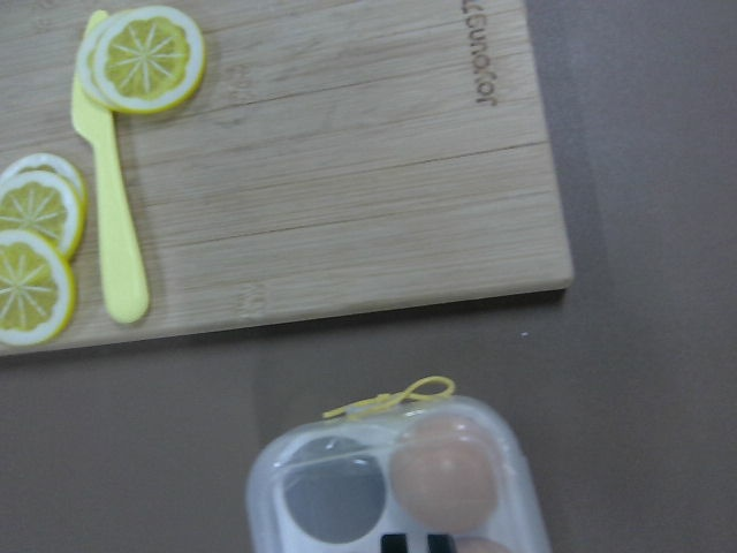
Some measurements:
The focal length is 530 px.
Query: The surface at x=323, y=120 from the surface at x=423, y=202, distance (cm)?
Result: 6.5
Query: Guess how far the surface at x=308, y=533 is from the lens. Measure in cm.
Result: 21.4
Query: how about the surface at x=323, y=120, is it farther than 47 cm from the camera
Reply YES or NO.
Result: NO
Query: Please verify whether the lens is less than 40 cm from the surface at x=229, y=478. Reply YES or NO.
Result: YES
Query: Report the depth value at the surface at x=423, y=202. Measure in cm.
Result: 24.2
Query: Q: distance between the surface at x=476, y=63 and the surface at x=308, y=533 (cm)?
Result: 21.8
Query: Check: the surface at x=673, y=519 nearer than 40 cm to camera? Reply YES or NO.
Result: YES
